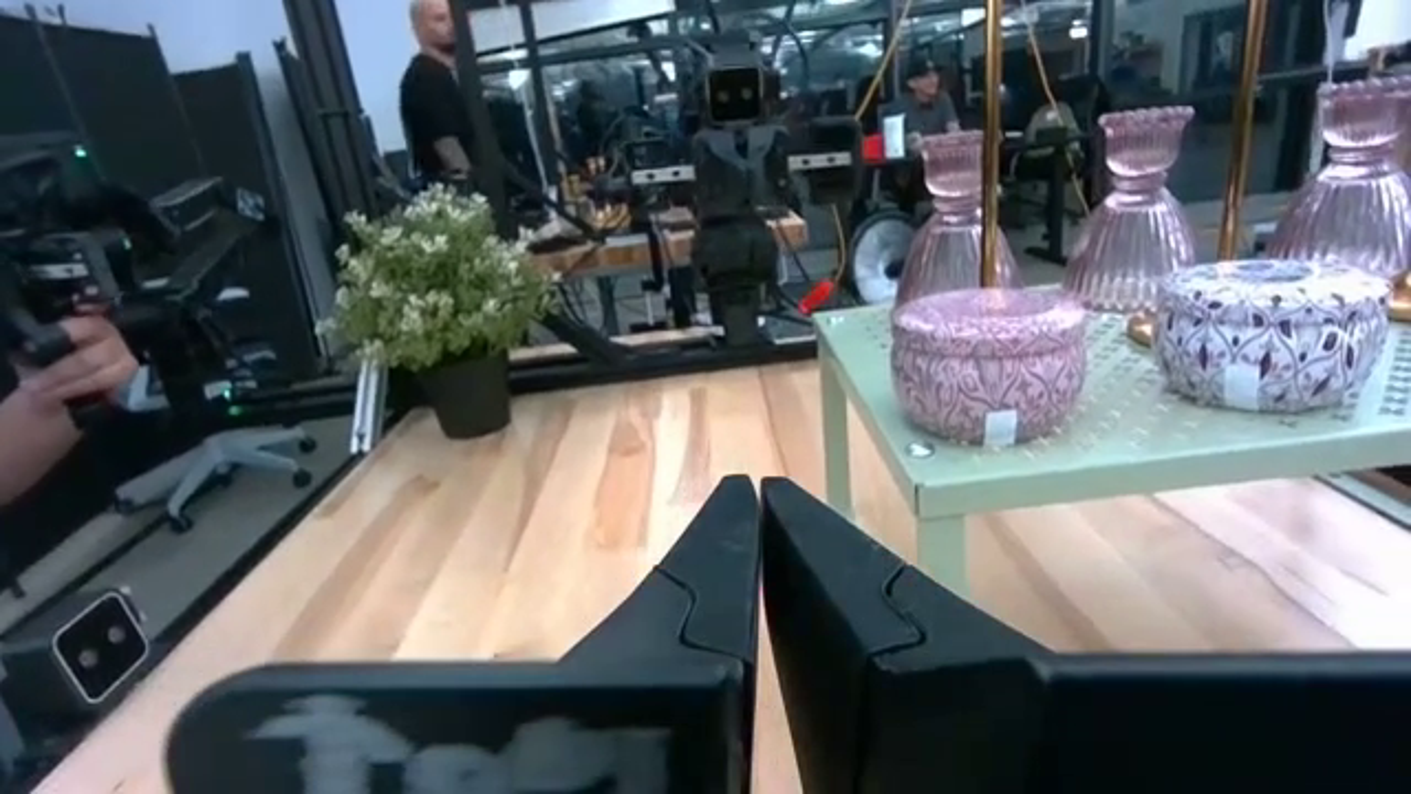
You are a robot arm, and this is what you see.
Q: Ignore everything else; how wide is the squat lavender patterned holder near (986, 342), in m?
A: 0.059
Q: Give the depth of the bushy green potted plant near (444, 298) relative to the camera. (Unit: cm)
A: 57.2
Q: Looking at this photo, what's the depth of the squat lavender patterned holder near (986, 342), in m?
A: 0.216
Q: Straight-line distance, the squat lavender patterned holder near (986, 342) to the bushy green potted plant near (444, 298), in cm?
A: 46.2
